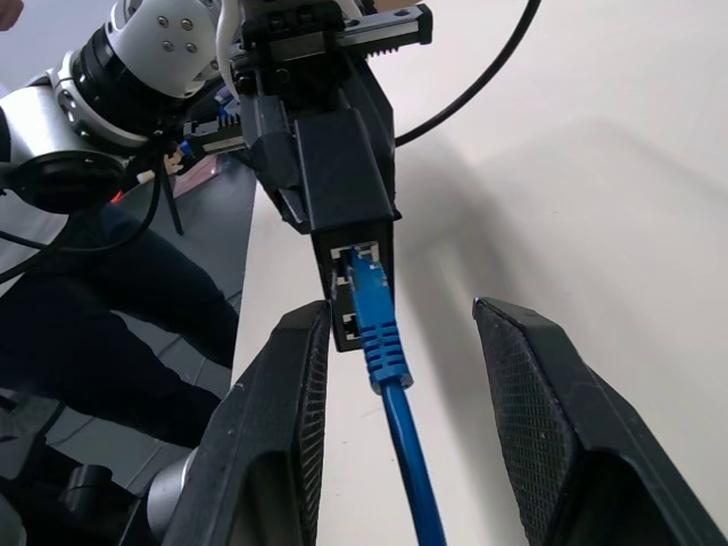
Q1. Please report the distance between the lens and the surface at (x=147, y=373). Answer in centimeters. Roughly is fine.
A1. 75 centimeters

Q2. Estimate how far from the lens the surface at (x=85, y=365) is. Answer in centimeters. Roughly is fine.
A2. 68 centimeters

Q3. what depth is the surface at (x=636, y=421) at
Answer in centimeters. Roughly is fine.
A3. 6 centimeters

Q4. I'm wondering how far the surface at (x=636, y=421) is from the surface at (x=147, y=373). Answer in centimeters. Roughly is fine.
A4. 81 centimeters

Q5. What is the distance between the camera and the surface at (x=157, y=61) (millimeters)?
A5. 216 millimeters

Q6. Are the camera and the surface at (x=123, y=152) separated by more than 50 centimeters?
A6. no

